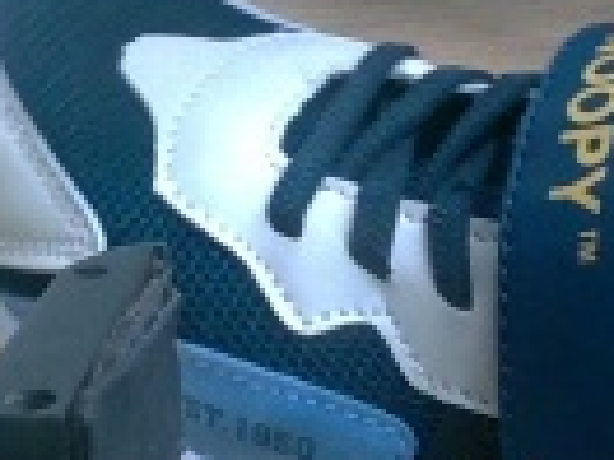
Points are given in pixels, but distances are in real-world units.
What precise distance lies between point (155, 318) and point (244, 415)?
53mm

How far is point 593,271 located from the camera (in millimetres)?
115

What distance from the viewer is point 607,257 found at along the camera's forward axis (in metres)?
0.114

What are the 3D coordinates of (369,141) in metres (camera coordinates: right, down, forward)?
(0.010, -0.013, 0.156)

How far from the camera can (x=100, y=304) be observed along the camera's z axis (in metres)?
0.093

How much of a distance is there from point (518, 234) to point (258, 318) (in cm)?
3.9

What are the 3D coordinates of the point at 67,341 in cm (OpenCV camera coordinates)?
(-2.0, 1.0, 8.6)

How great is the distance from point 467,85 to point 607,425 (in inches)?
2.60

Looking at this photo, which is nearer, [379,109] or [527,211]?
[527,211]

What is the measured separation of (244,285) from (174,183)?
20 millimetres

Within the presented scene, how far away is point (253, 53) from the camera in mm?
173

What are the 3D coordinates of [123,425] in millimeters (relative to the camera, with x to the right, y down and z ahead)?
(-15, 16, 84)

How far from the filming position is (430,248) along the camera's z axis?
0.470 ft

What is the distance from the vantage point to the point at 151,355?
92mm

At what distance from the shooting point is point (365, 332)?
14.4cm

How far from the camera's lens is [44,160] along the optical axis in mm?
155

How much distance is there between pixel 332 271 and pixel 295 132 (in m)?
0.025

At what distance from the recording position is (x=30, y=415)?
0.074 m
